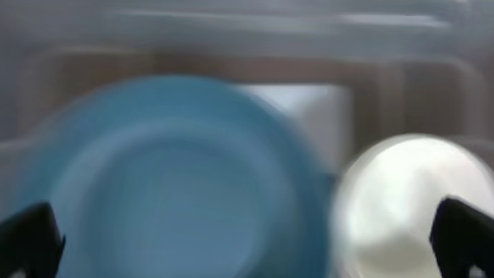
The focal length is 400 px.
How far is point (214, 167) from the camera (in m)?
0.282
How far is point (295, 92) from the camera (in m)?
0.323
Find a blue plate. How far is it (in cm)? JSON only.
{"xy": [174, 173], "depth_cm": 27.9}
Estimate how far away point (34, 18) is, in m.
0.251
